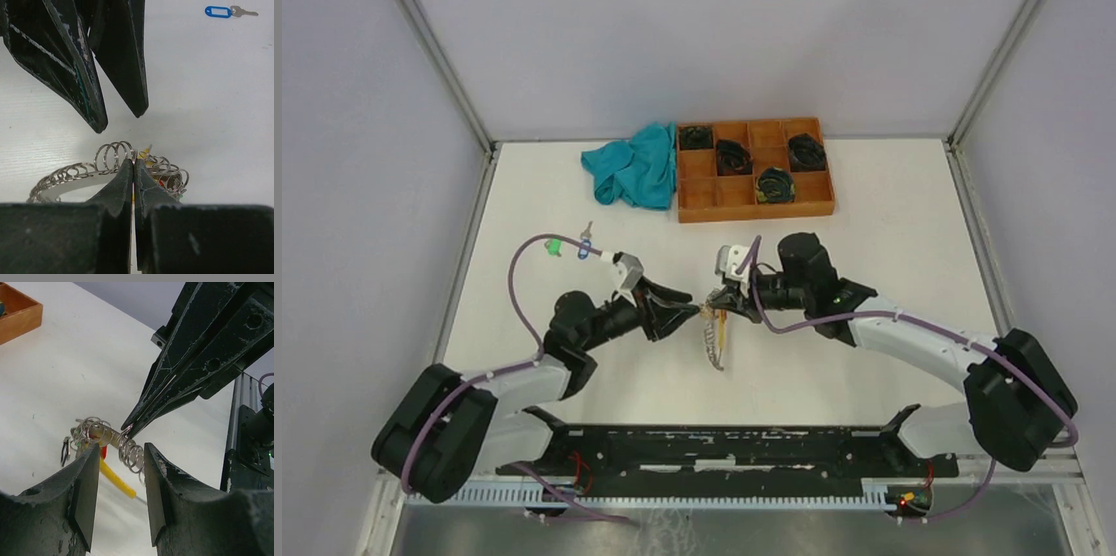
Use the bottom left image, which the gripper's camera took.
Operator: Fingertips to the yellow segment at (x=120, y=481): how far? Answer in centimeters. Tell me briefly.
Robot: approx 11.6 centimetres
